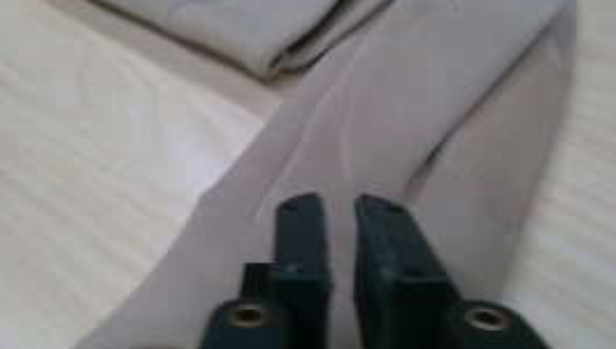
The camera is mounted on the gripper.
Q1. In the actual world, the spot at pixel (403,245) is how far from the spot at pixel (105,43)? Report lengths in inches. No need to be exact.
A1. 7 in

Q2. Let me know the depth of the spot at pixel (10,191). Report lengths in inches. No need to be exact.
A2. 6 in

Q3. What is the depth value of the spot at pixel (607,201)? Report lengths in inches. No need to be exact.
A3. 6 in

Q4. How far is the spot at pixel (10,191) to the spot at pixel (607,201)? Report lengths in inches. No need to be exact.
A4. 7 in

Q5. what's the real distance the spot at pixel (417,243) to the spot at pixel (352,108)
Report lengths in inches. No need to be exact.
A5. 3 in

